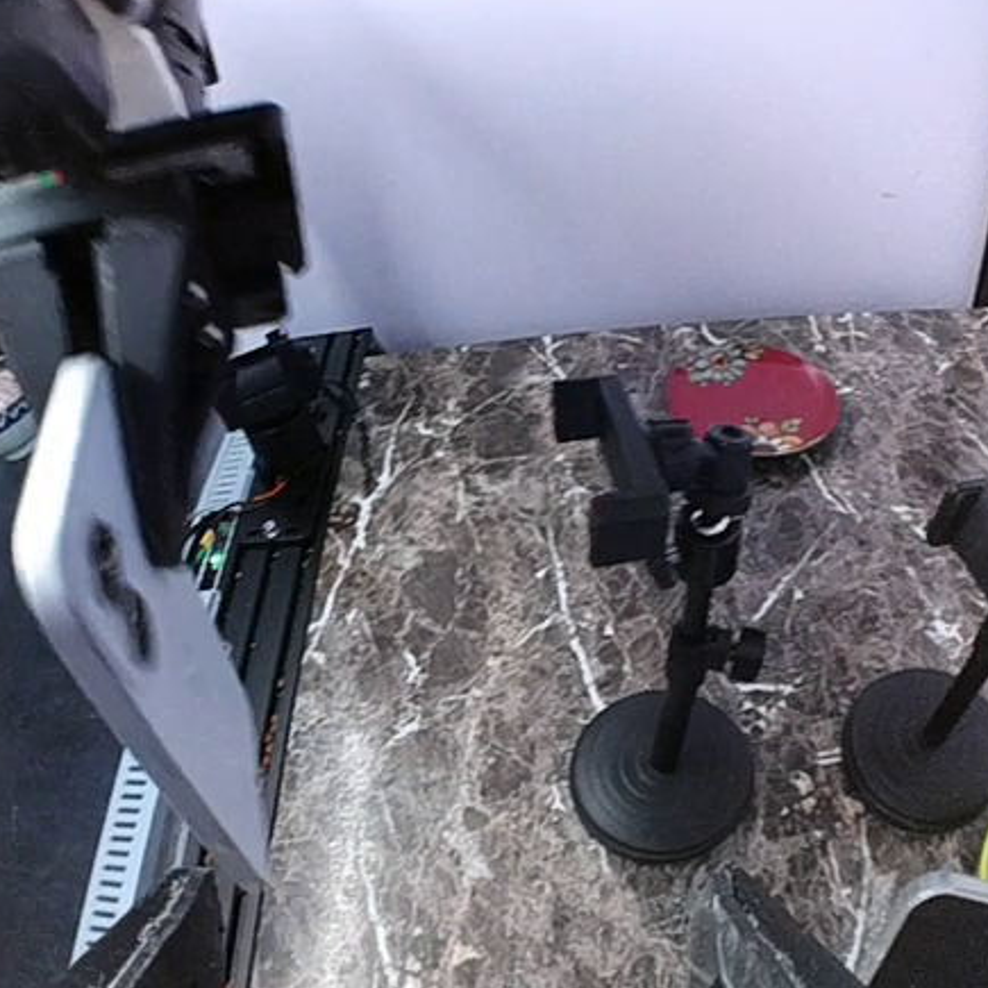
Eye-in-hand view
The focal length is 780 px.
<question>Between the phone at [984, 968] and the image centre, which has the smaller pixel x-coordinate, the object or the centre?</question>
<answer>The centre</answer>
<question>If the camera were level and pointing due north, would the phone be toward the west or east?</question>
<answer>East</answer>
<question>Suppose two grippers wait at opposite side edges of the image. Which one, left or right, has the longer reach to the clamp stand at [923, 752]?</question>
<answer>Left</answer>
